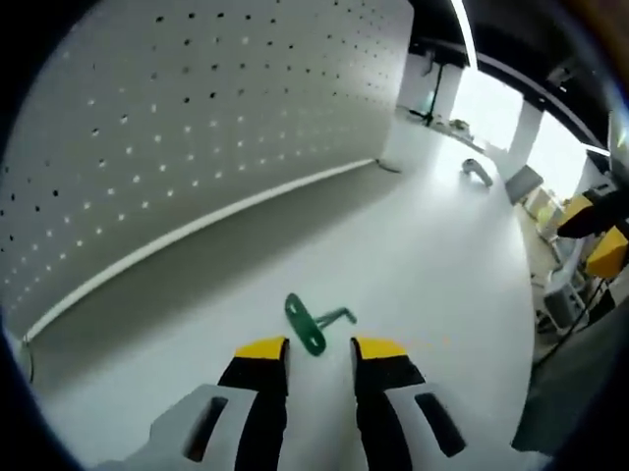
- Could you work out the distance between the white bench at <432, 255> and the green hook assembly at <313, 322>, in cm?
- 15.8 centimeters
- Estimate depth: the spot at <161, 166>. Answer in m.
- 0.127 meters
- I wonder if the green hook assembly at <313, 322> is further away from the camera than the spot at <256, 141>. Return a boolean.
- false
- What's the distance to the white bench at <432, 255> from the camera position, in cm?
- 20.8 centimeters
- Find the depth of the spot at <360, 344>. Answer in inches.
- 3.6 inches
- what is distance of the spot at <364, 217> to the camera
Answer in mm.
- 240 millimeters
